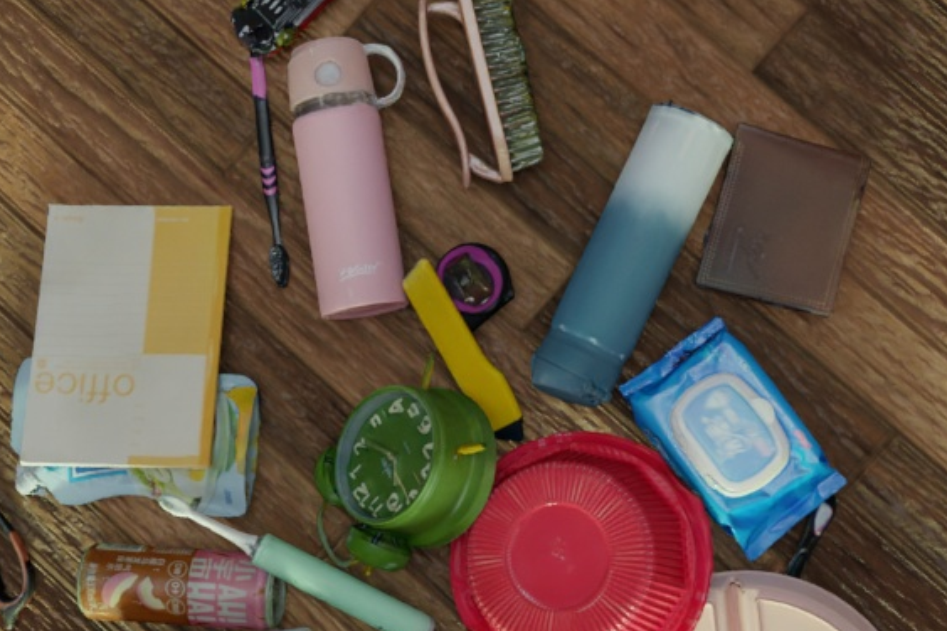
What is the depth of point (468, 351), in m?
1.111
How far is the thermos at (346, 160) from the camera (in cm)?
112.8
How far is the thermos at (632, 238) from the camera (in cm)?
110.3
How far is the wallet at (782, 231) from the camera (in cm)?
110.7
